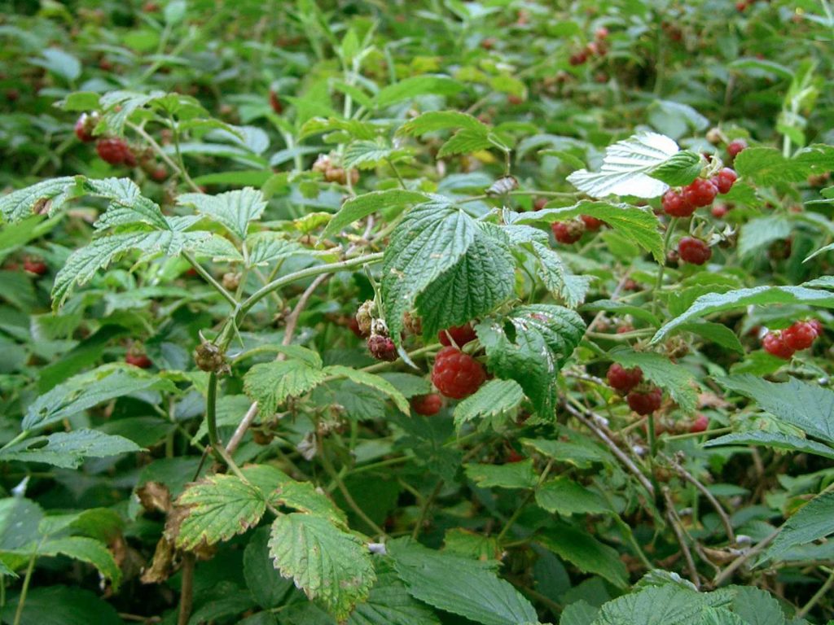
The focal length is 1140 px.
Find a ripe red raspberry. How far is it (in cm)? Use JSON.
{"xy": [456, 373], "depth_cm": 39.9}
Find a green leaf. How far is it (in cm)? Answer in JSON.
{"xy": [90, 392], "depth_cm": 47.5}
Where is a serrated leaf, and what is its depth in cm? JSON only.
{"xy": [532, 348], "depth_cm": 36.6}
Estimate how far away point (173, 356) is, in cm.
56.3
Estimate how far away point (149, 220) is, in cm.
41.6
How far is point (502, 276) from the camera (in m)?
0.364
